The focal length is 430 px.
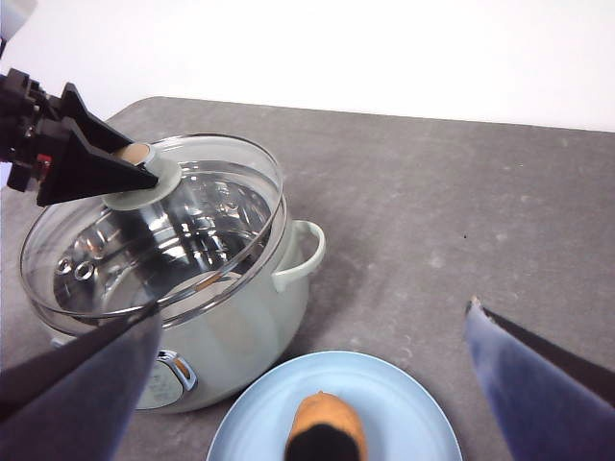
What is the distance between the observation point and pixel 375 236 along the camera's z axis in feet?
1.833

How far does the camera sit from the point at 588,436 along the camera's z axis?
78mm

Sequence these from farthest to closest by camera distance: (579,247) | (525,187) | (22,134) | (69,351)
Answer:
(525,187), (579,247), (22,134), (69,351)

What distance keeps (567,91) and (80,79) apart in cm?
107.8

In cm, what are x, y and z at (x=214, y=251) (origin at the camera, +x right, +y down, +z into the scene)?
(-11.5, 2.5, 49.7)

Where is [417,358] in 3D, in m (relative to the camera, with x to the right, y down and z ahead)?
(0.099, 0.126, 0.420)

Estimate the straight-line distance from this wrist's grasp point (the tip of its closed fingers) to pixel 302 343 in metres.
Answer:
0.331

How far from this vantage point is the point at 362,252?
54.1 cm

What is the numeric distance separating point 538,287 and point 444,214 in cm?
15.1

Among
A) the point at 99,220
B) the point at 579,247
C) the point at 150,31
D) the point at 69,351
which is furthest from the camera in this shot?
the point at 150,31

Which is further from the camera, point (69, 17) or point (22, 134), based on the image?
point (69, 17)

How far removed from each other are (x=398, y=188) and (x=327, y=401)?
36.2 cm

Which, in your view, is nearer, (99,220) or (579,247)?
(99,220)

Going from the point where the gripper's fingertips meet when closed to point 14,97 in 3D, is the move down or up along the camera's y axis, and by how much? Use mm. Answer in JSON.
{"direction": "up", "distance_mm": 117}

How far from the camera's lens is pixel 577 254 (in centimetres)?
48.7

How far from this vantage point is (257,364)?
1.273ft

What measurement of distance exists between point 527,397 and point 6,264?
0.714 meters

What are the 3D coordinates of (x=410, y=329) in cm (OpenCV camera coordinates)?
(9.8, 10.4, 44.6)

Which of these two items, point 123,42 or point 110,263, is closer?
point 110,263

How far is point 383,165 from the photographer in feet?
2.208

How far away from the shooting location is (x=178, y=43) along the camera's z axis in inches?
35.15

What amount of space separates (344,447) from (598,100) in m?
0.607

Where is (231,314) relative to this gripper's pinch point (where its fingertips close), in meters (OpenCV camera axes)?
(-0.067, 0.042, 0.210)

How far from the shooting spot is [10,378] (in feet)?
0.269

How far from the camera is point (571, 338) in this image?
412 mm

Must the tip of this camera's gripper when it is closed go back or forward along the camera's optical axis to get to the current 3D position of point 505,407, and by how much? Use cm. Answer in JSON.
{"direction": "back", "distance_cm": 3.1}

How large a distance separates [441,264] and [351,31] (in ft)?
1.425
